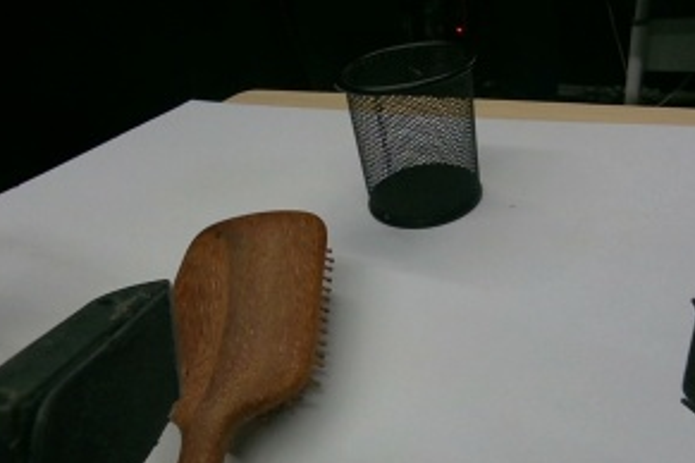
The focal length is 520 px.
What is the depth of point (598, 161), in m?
0.38
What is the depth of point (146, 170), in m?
0.52
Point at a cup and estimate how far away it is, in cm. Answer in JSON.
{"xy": [414, 132], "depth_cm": 31.1}
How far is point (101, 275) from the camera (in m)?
0.37
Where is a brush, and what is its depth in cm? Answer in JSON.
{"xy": [242, 325], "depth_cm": 23.1}
